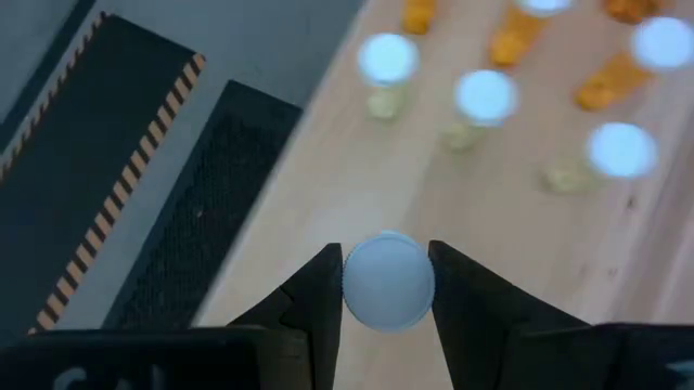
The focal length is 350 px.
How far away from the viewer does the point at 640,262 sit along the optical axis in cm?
34.7

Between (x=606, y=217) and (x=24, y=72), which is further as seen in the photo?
(x=24, y=72)

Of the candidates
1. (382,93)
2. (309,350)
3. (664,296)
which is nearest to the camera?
(309,350)

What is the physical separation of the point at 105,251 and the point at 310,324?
4.880 ft

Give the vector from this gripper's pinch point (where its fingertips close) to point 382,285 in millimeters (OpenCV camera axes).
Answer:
(-2, 4, -18)

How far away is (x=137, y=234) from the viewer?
1252 mm

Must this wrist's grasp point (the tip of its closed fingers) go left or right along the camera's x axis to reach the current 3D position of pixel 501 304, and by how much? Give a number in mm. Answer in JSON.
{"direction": "right", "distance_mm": 19}

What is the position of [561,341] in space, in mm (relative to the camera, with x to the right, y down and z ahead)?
(29, 20, 47)

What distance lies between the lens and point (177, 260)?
65.2 cm

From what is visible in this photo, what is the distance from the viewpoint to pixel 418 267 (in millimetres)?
92

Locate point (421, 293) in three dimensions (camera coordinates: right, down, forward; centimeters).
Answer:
(1.8, 2.5, 9.2)

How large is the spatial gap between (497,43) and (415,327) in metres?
0.188

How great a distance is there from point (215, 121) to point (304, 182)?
0.532 meters

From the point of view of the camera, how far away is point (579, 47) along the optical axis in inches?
9.15

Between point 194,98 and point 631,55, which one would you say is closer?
point 631,55

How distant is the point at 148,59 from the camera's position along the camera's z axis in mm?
1351

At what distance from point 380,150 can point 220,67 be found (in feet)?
4.228

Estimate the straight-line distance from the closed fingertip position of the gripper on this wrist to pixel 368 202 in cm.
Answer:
11.8

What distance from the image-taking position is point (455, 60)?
0.237 metres

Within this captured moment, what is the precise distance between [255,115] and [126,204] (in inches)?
34.81

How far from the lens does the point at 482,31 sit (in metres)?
0.239

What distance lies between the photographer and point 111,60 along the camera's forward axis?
136.4 centimetres

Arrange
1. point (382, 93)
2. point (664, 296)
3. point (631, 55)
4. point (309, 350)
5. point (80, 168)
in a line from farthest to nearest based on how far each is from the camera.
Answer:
1. point (80, 168)
2. point (664, 296)
3. point (382, 93)
4. point (631, 55)
5. point (309, 350)

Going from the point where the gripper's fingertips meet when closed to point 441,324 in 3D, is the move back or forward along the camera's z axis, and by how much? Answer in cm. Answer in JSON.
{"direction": "back", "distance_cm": 1.8}

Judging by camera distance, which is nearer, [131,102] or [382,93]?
[382,93]

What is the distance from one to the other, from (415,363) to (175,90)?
1412 millimetres

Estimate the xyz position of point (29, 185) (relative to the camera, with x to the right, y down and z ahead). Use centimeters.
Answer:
(-121.2, -4.9, 131.2)
